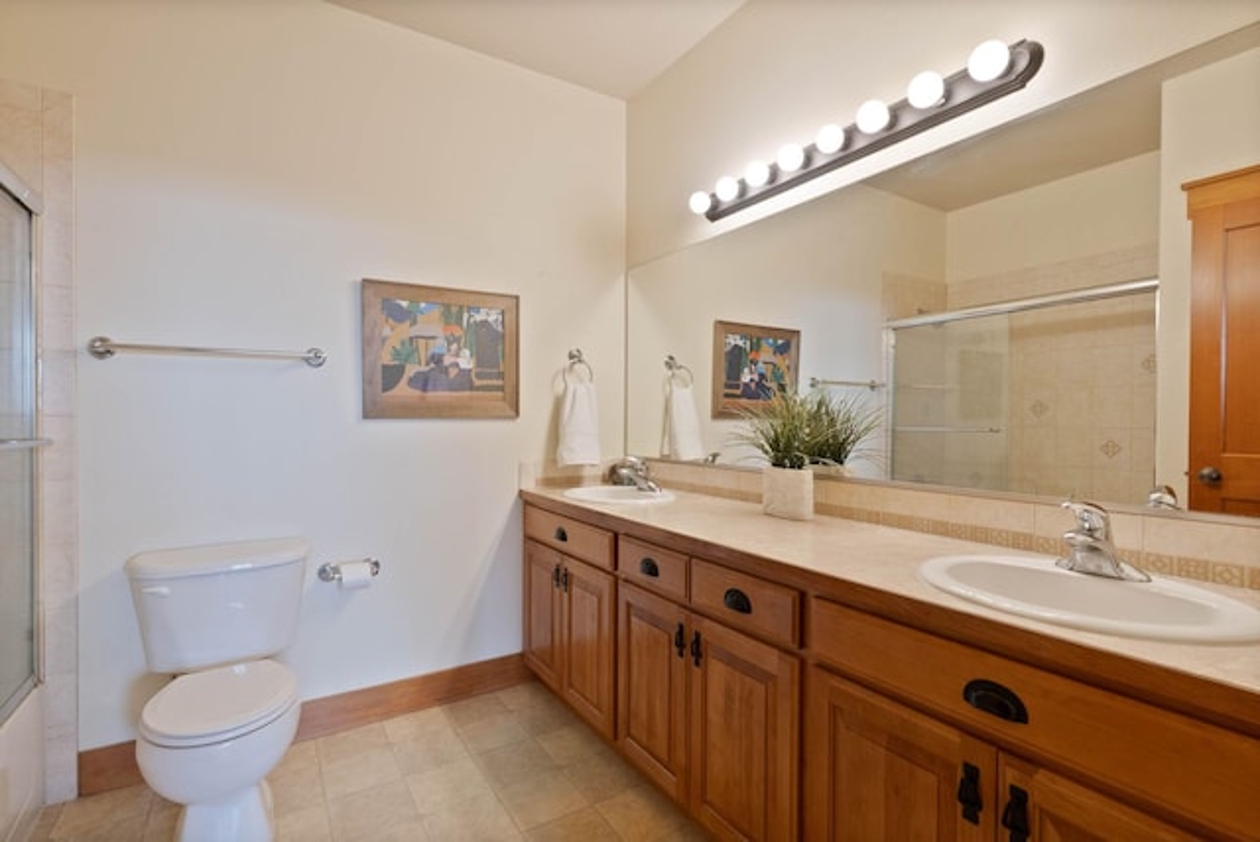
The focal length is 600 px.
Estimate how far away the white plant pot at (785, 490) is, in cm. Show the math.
Edges: (788, 468), (789, 519)
True span: about 15.2 cm
Span in the image = sqrt((789 - 788)^2 + (519 - 468)^2) = 51 px
Depth = focal length * true span / span in the image = 600 * 15.2 / 51 = 178.8 cm
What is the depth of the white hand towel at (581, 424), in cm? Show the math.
Edges: (577, 382), (580, 466)
True span: about 34.7 cm
Span in the image = sqrt((580 - 577)^2 + (466 - 382)^2) = 84 px
Depth = focal length * true span / span in the image = 600 * 34.7 / 84 = 247.9 cm
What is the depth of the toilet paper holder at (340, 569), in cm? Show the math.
Edges: (316, 574), (381, 567)
True span: about 22.6 cm
Span in the image = sqrt((381 - 316)^2 + (574 - 567)^2) = 65 px
Depth = focal length * true span / span in the image = 600 * 22.6 / 65 = 208.6 cm
